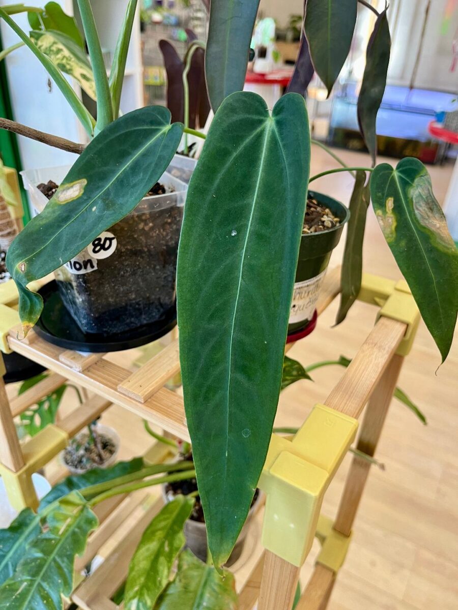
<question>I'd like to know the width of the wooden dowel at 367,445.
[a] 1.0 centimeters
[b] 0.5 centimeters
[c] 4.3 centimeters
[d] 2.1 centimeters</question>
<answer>d</answer>
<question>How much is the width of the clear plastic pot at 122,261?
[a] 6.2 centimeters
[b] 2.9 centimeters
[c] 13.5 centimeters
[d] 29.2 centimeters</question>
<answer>c</answer>
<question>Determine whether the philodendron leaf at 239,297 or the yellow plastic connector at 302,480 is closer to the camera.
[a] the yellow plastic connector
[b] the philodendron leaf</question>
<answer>b</answer>
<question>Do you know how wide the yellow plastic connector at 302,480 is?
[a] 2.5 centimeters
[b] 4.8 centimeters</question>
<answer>b</answer>
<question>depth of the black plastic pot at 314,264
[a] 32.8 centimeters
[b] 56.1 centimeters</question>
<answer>b</answer>
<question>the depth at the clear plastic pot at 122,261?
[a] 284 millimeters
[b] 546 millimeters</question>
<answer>b</answer>
